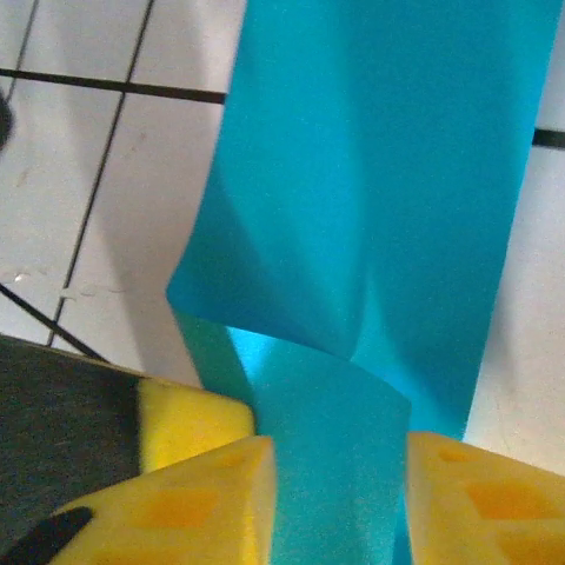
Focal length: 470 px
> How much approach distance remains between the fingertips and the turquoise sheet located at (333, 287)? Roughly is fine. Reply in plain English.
Depth-wise, along the approach, the turquoise sheet located at (333, 287) lies in front of the fingers by 4 cm.
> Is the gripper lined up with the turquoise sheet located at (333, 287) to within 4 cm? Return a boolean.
true
